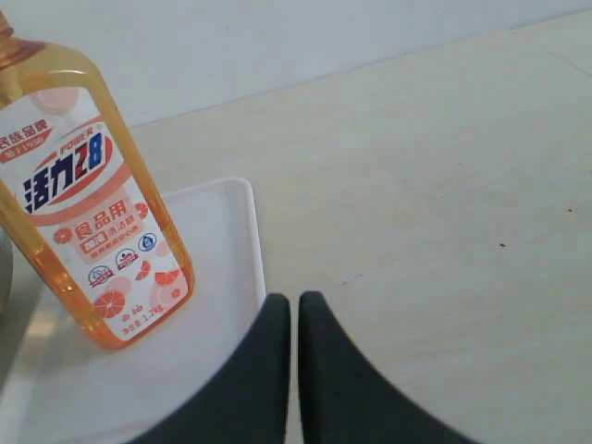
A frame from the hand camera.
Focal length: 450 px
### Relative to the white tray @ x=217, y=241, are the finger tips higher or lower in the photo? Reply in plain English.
In the photo, the finger tips appear lower than the white tray @ x=217, y=241.

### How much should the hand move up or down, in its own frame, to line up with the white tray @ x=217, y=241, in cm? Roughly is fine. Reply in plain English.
You'd move 11 centimetres down.

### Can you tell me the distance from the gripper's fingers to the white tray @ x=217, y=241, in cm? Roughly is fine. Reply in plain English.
31 centimetres.

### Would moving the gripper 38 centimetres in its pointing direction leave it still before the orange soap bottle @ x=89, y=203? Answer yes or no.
no

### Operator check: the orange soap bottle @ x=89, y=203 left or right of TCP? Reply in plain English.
Confirmed: left.

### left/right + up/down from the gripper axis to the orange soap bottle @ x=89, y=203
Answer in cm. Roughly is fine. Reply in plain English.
You'd move 13 centimetres left and 3 centimetres down.

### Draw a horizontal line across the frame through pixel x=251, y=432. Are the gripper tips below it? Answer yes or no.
No.

